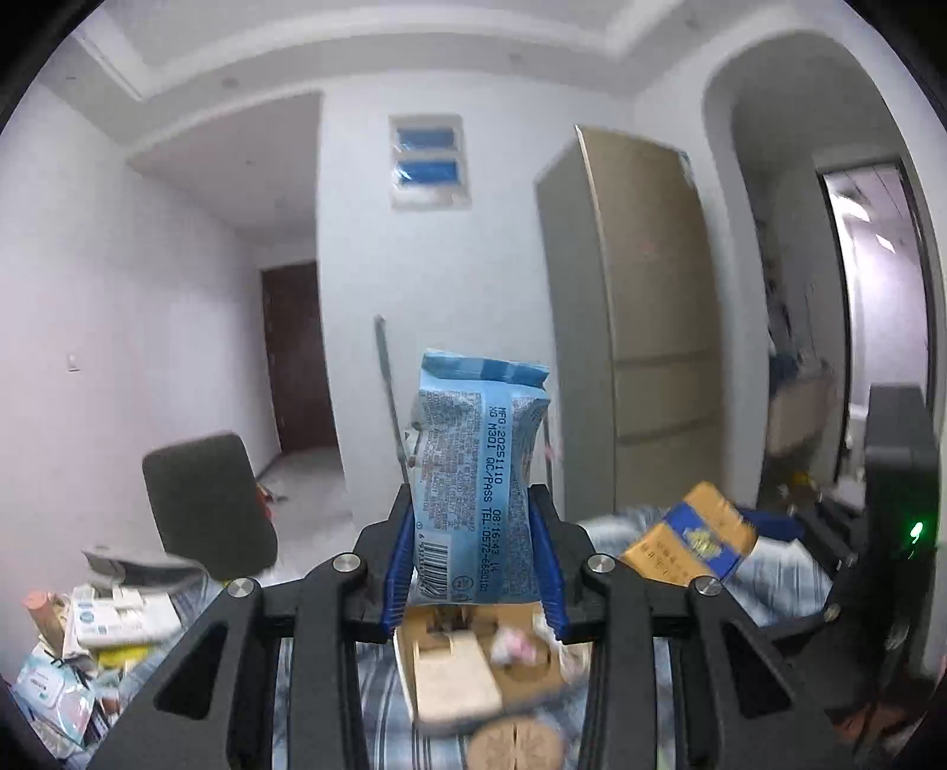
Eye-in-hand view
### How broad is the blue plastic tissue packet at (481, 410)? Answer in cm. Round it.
3 cm

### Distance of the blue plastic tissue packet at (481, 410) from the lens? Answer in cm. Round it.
11 cm

